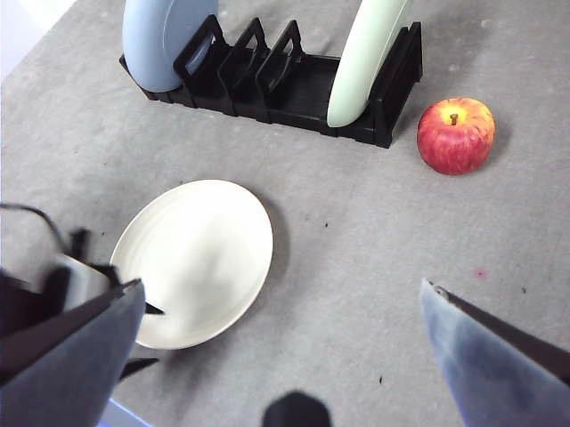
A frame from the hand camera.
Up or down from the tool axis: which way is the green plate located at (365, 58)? up
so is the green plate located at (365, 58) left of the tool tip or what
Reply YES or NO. NO
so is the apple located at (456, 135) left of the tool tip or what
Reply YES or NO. NO
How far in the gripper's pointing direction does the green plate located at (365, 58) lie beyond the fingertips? 0.254 m
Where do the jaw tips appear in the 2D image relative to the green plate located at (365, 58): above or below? below
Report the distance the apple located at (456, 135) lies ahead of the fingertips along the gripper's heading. 0.260 m
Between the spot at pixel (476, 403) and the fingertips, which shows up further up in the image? the fingertips
